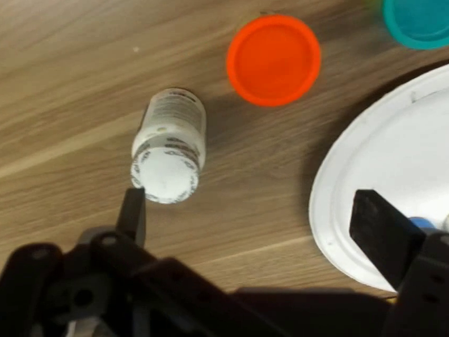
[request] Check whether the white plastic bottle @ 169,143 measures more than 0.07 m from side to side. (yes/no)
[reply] no
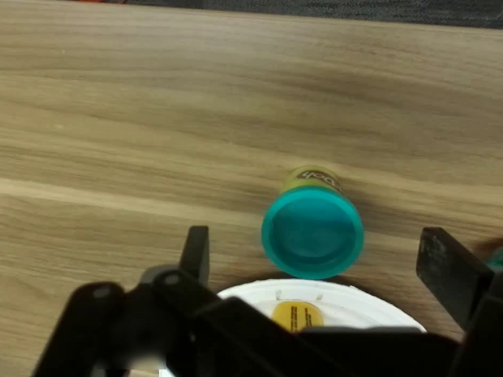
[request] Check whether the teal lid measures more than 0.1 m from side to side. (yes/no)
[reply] no
